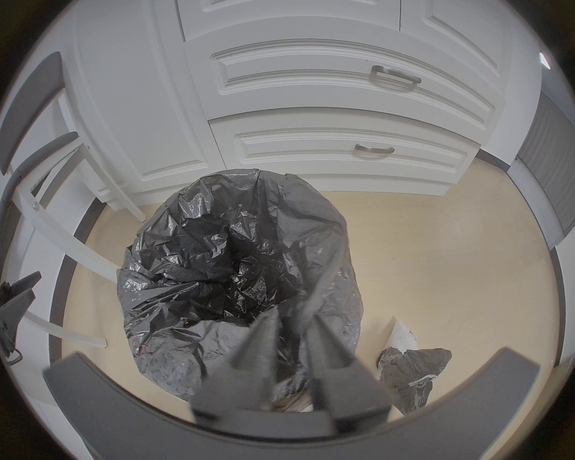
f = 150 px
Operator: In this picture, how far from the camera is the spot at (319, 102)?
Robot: 10.1 inches
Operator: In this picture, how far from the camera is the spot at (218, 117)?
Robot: 11.0 inches
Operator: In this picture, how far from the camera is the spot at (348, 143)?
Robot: 13.3 inches
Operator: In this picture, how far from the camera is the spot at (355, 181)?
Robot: 17.5 inches
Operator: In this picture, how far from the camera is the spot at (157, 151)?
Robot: 13.2 inches
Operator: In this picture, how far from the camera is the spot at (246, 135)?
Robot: 12.9 inches
